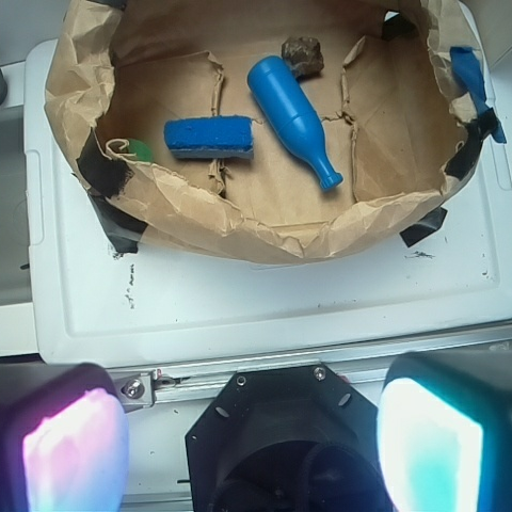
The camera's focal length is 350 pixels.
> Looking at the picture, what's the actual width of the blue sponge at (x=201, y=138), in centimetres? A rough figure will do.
approximately 3 cm
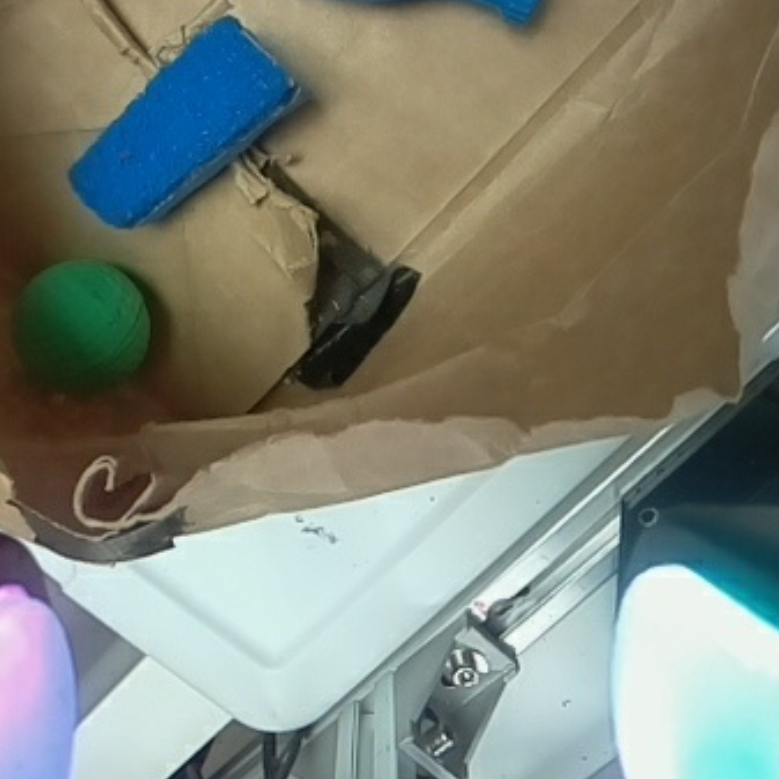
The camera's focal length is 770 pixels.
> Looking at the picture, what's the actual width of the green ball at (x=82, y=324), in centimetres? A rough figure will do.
approximately 4 cm
